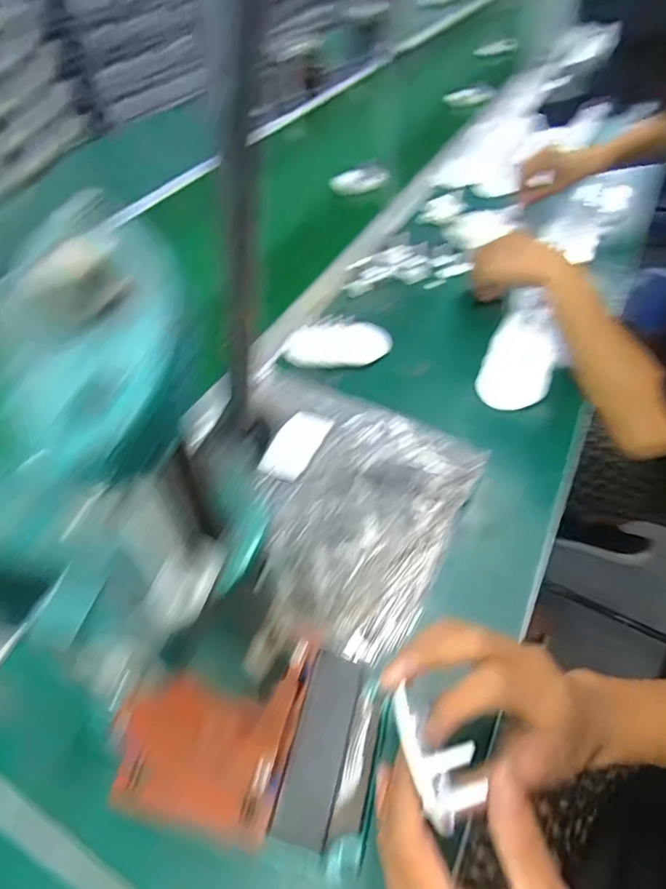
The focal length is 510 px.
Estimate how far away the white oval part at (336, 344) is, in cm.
62.1
